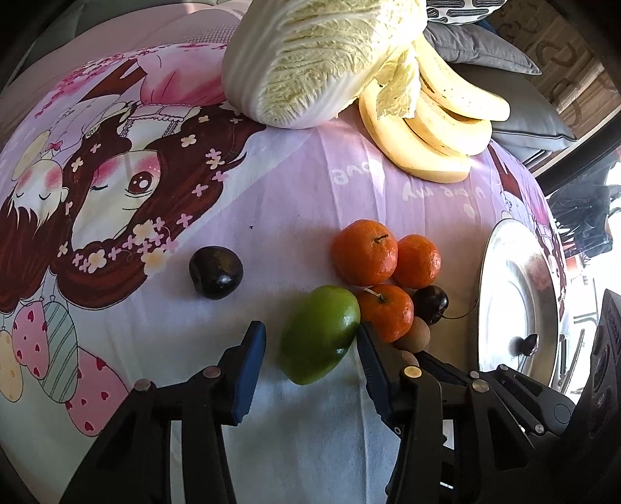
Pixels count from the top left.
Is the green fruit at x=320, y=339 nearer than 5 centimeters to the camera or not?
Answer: no
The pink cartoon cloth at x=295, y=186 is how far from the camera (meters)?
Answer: approximately 0.160 meters
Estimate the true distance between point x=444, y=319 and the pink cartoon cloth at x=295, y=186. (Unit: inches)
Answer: approximately 6.0 inches
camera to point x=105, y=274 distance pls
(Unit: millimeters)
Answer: approximately 111 millimeters
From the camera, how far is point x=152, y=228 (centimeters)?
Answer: approximately 12.8 centimeters
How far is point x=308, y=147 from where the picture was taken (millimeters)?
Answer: approximately 173 millimeters
